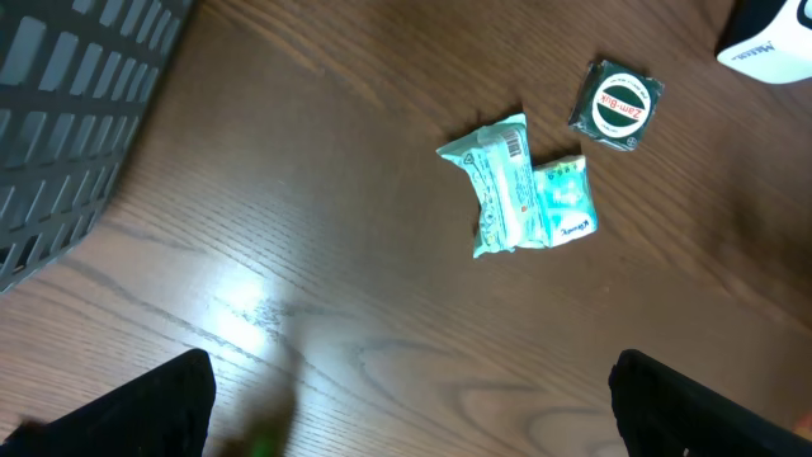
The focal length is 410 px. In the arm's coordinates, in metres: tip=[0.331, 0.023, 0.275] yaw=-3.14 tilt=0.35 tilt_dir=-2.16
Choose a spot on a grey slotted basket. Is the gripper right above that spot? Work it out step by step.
Grey slotted basket: at (85, 48)
Going straight down, the gripper lands at: (345, 214)
Offset right in the image: about -0.132 m
Offset up in the image: about 0.101 m
Image right, in the arm's axes = (cos(yaw), sin(yaw)) = (cos(-3.14), sin(-3.14)) = (-1.000, -0.002)
Image up, in the arm's axes = (-sin(yaw), cos(yaw)) = (0.002, -1.000)
Move = offset right * image right + offset up * image up = -0.132 * (-1.000, -0.002) + 0.101 * (0.002, -1.000) = (0.132, -0.101) m
New position = tip + move = (0.331, 0.023) + (0.132, -0.101) = (0.463, -0.078) m
Length of the move = sqrt(0.132^2 + (-0.101)^2) = 0.166 m
Lined up (within 0.02 m)? 0.166 >= 0.02, so no
